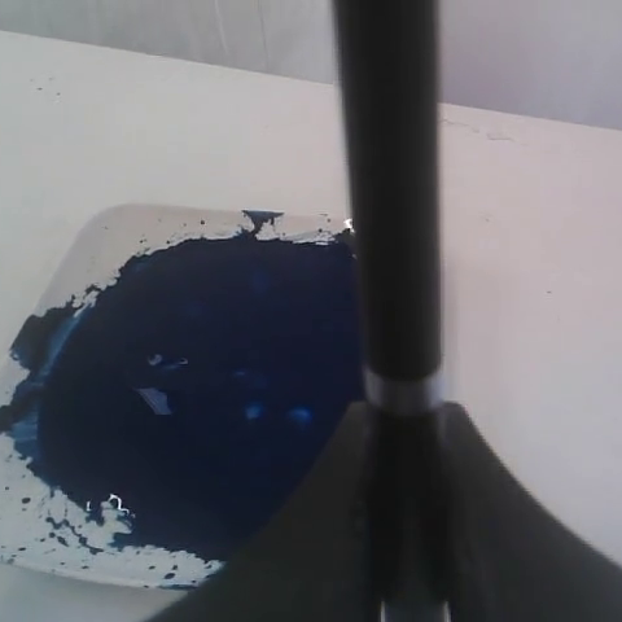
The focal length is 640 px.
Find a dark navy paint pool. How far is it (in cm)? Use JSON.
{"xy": [201, 389], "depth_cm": 36.6}
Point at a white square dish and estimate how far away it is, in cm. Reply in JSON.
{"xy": [125, 224], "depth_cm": 45.1}
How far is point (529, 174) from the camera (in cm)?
50.3
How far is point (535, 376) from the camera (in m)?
0.380
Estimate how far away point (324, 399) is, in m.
0.361
